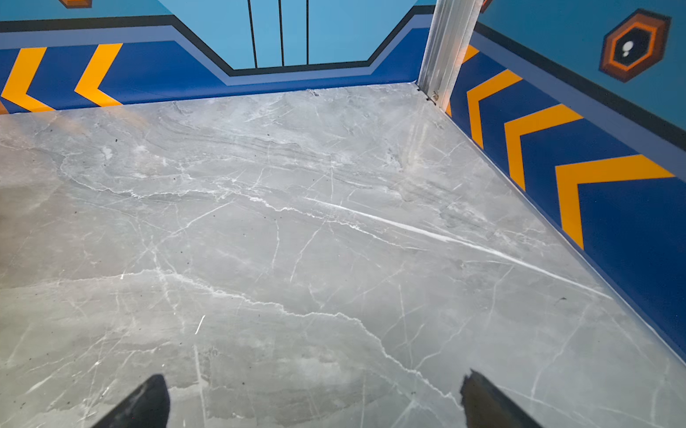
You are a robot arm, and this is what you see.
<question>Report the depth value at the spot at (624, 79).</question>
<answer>25.8cm</answer>
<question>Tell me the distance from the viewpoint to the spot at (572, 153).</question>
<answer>30.2cm</answer>
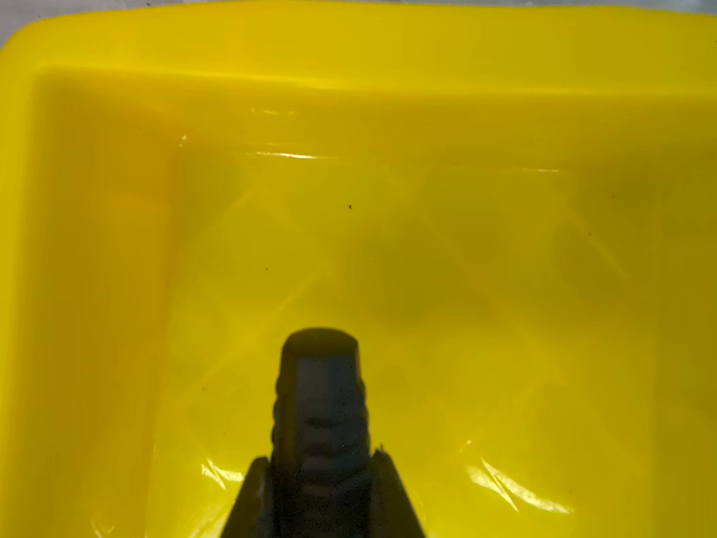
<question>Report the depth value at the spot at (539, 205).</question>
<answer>15.0cm</answer>
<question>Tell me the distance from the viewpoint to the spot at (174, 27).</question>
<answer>8.2cm</answer>
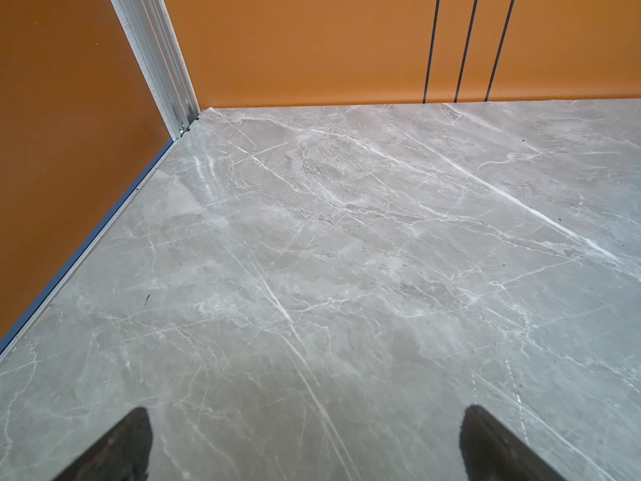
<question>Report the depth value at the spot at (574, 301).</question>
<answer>20.0cm</answer>
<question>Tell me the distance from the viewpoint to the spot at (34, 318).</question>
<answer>23.0cm</answer>
